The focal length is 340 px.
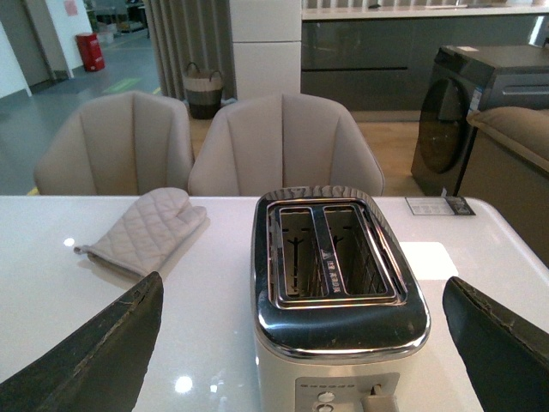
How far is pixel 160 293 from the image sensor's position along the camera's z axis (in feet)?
0.32

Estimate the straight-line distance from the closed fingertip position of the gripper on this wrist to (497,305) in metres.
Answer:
0.05

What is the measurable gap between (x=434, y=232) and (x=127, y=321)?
0.72 meters

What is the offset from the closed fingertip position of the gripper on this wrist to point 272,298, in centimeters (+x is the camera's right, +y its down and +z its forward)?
(-1.0, 5.6, 20.3)

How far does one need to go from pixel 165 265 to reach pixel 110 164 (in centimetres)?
55.3

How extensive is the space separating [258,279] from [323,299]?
0.209 feet

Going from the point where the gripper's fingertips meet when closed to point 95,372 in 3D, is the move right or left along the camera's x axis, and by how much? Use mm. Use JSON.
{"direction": "left", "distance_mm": 44}

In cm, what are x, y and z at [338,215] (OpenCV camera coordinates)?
(8.1, 0.7, 43.2)

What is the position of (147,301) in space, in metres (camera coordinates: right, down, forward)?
(-0.032, 0.023, 0.087)

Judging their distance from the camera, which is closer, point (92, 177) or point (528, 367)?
point (528, 367)

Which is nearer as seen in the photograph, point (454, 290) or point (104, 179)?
point (454, 290)

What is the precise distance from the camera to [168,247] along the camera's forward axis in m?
0.62

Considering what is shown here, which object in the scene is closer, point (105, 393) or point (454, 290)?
point (105, 393)

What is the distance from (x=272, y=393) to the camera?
31.8 centimetres

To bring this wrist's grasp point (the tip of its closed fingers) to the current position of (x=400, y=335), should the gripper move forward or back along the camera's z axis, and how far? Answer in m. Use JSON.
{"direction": "forward", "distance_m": 0.169}

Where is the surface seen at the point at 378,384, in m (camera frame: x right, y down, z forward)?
(0.088, 0.148, 0.287)

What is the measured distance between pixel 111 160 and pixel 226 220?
1.648ft

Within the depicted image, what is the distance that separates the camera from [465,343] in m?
0.09

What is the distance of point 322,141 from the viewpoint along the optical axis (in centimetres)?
92.3

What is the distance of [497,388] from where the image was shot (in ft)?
0.26

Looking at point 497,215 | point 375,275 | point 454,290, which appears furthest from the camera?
point 497,215

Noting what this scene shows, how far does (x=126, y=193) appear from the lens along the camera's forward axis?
1.05m

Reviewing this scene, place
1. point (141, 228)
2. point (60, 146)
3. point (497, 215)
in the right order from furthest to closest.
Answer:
point (60, 146)
point (497, 215)
point (141, 228)

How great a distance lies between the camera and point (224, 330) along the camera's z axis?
1.646 feet

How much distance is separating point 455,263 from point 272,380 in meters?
0.47

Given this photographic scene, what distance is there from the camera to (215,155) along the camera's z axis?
88.9 cm

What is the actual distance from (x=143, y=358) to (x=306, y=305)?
222mm
